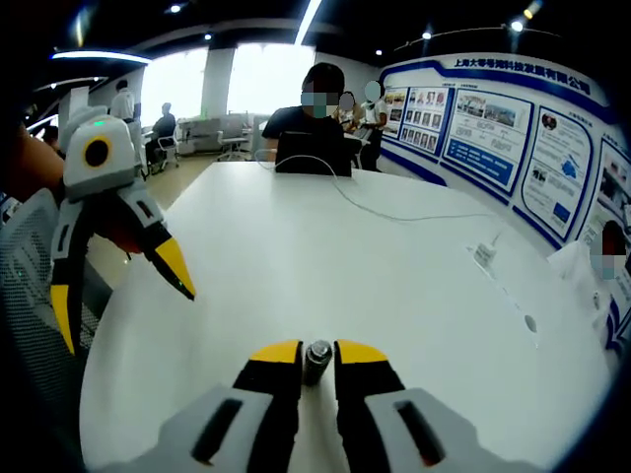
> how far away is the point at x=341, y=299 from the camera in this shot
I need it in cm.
21.4
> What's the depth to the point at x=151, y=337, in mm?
130
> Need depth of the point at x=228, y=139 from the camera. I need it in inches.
129.1
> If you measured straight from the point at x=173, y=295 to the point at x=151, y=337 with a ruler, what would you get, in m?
0.056
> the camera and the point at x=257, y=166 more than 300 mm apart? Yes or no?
yes
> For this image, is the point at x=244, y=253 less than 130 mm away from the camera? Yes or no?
no
